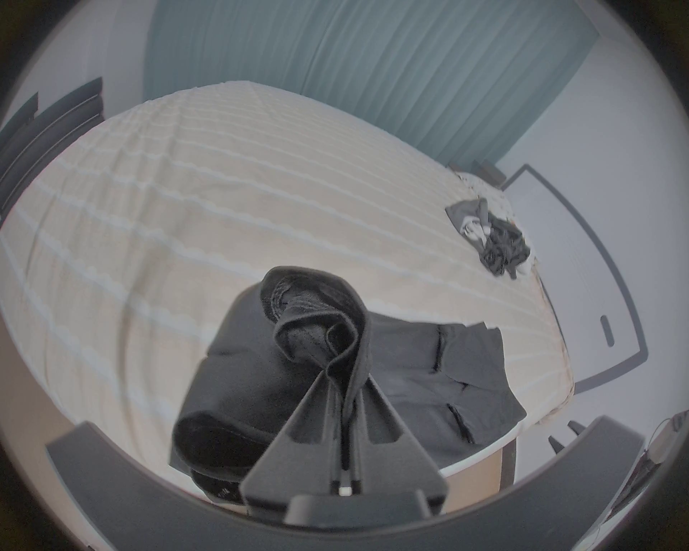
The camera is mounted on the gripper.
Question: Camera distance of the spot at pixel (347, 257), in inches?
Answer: Its depth is about 10.3 in.

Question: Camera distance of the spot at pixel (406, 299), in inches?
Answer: Its depth is about 10.4 in.

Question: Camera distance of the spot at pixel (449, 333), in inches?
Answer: Its depth is about 9.1 in.

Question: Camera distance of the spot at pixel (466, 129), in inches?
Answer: Its depth is about 42.0 in.

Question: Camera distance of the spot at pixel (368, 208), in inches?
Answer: Its depth is about 13.9 in.

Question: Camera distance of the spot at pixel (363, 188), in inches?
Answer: Its depth is about 15.4 in.

